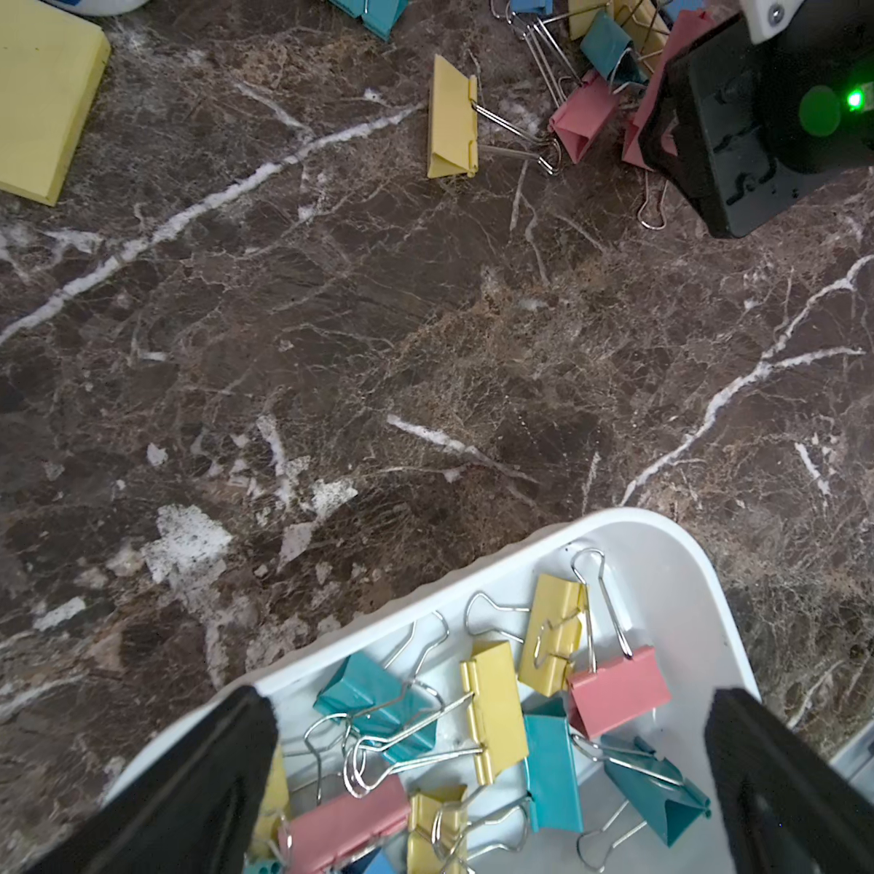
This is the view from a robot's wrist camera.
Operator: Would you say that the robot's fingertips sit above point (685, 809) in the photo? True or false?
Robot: True
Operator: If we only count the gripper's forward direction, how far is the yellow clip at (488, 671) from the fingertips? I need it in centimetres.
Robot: 9.3
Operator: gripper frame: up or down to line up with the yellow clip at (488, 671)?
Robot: down
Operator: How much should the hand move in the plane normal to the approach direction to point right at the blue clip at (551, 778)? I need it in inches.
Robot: 1.2 to the right, then 6.2 down
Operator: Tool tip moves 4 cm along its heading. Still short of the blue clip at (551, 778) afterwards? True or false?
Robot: True
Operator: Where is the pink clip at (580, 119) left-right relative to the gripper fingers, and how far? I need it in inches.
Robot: 2.0 to the right
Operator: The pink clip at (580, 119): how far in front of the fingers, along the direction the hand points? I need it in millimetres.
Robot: 259
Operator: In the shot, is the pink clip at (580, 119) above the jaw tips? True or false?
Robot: True
